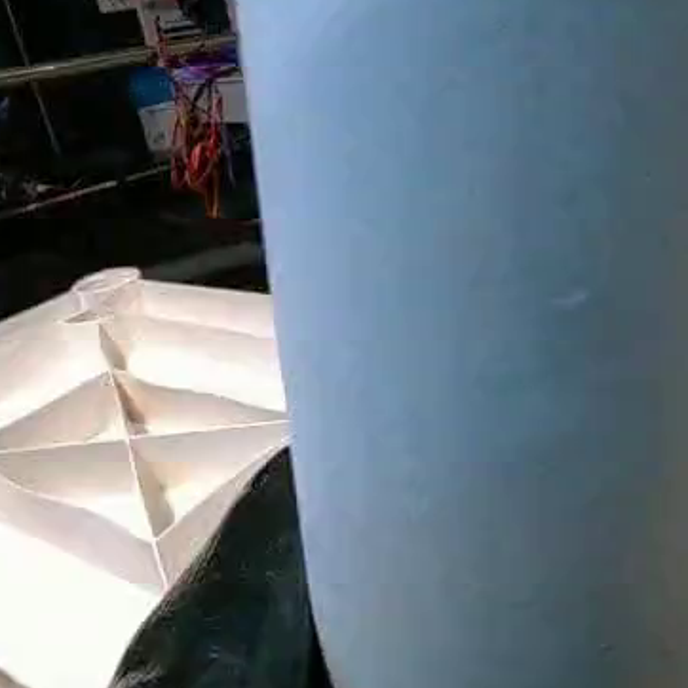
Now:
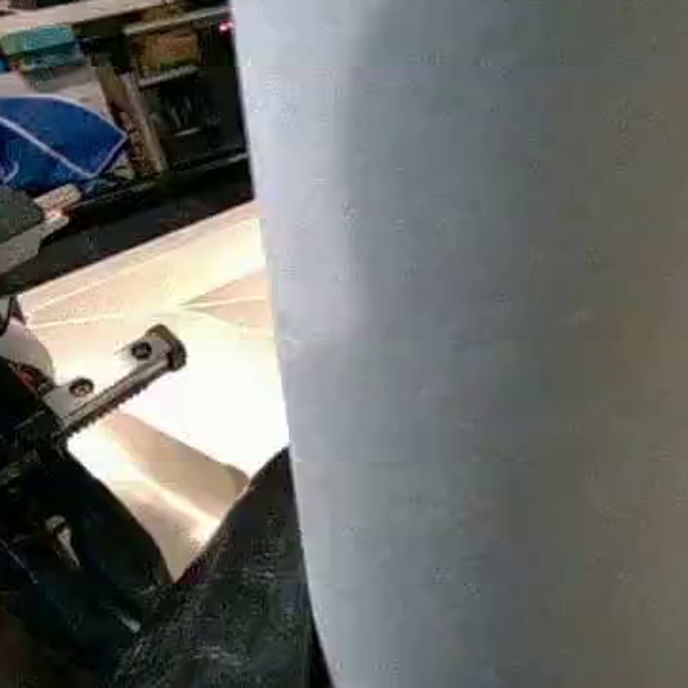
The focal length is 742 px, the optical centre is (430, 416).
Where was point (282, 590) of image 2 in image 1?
on the gripper
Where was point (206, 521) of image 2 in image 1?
out of view
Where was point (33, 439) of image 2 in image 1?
out of view
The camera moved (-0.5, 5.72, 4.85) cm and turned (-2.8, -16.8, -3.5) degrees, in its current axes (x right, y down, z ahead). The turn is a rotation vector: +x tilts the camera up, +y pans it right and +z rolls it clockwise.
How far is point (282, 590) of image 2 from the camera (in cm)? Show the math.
Match in image 1: it moves with the camera, so can't triangulate
Depth ≈ 7.0 cm
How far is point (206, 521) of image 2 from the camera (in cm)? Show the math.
Match in image 1: out of view, so can't triangulate
Depth ≈ 28.5 cm
